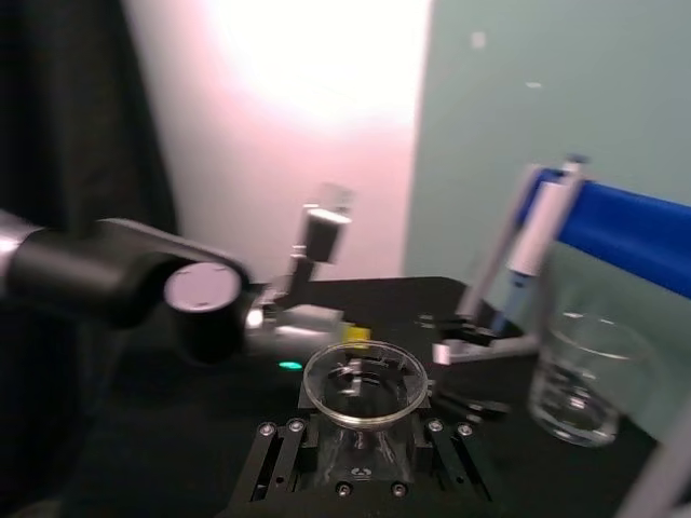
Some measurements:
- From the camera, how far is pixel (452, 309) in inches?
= 29.4
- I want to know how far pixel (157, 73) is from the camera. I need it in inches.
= 34.6
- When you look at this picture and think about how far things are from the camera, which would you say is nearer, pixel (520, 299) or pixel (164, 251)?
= pixel (164, 251)
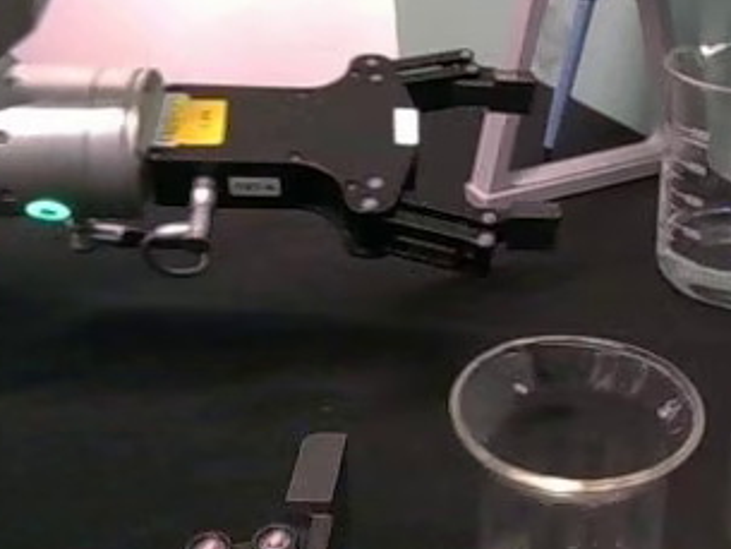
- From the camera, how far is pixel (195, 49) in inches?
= 41.8
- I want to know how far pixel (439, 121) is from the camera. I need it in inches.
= 29.0
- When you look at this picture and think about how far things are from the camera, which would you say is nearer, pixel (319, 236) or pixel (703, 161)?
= pixel (703, 161)
